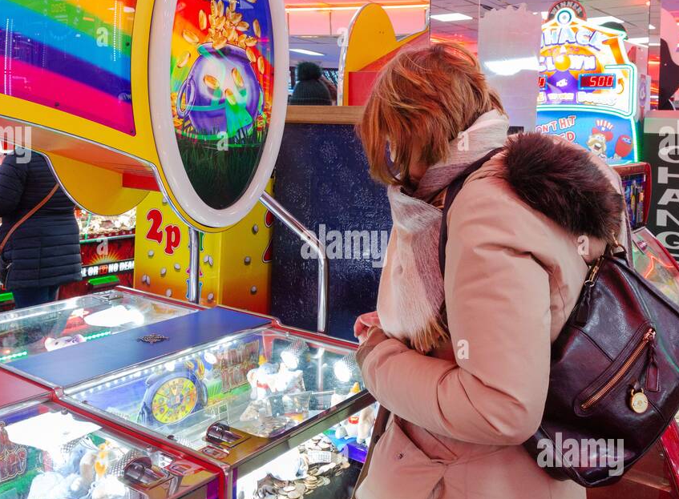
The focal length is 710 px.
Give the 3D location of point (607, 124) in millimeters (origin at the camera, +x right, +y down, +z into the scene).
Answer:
(1594, -742, 4284)

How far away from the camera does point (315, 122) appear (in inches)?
97.5

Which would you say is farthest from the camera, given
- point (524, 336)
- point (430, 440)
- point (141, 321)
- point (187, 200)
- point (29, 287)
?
point (29, 287)

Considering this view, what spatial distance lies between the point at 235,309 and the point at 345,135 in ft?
2.27

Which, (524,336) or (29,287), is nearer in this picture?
(524,336)

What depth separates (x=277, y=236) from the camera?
8.49ft

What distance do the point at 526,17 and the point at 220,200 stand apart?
139 cm

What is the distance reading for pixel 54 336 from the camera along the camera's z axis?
2.10m

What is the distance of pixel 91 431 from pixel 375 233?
1226 millimetres

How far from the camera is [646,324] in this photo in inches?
45.6

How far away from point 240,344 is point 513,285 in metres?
1.19

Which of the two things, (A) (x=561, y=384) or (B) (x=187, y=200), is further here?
(B) (x=187, y=200)

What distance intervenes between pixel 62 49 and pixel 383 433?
0.88 m

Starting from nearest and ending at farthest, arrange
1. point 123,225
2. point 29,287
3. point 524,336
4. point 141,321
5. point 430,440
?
point 524,336, point 430,440, point 141,321, point 29,287, point 123,225

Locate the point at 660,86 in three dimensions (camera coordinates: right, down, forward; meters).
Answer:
(2.38, -1.21, 5.35)

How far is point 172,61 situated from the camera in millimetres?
1397

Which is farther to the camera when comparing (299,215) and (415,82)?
(299,215)

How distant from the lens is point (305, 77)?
474cm

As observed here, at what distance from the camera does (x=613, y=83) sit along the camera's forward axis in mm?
4327

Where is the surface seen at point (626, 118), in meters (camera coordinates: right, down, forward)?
(1.68, -0.76, 4.21)

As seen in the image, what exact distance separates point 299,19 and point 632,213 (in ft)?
35.6

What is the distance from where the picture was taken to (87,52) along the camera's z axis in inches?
49.6

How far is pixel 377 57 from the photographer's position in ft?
9.99
